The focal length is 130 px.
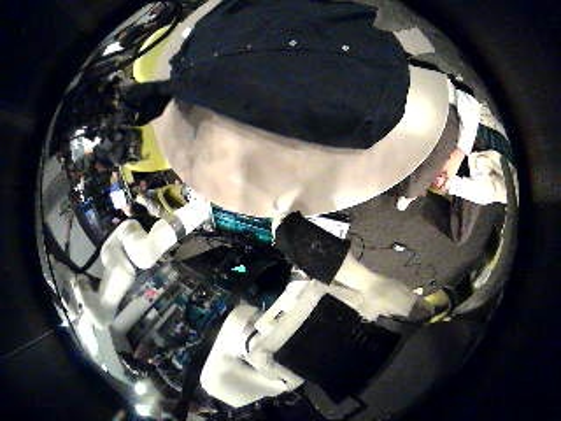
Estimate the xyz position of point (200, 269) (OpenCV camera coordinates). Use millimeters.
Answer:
(-249, 204, 373)

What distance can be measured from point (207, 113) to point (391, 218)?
129.4 centimetres

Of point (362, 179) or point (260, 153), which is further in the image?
point (260, 153)

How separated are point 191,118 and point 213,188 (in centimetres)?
20.9

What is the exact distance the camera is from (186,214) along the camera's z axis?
0.406 metres

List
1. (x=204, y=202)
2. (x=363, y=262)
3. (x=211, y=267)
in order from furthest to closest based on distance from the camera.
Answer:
(x=363, y=262) > (x=204, y=202) > (x=211, y=267)

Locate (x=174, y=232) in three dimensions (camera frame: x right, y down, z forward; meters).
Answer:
(-0.327, 0.080, 0.354)

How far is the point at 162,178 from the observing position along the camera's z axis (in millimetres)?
1729

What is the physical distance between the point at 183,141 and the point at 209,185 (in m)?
0.165

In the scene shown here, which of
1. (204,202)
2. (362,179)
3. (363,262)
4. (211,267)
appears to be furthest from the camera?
(363,262)

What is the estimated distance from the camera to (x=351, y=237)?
41.51 inches

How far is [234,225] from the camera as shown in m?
0.481

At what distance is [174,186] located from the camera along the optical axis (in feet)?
4.450

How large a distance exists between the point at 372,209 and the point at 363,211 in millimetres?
73

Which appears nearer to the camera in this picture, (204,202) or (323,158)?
(323,158)

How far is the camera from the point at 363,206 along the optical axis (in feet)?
3.000

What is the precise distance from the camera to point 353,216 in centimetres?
98.5

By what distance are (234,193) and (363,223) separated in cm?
106.6

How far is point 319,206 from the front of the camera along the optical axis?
26.2 cm

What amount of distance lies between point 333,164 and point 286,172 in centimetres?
9.2

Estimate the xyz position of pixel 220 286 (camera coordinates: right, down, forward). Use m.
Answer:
(-0.153, 0.215, 0.307)

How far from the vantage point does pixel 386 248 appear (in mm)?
963

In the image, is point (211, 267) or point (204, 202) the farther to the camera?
point (204, 202)
